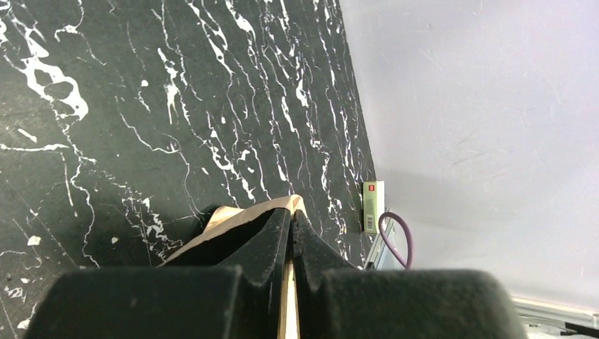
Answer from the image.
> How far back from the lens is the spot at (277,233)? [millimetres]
102 millimetres
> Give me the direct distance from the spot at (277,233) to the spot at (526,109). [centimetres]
65.2 centimetres
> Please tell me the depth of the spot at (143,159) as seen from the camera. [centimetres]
24.7 centimetres
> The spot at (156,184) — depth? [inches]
10.1 inches
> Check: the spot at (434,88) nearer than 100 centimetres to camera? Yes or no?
Yes
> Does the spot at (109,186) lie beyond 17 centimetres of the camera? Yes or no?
Yes
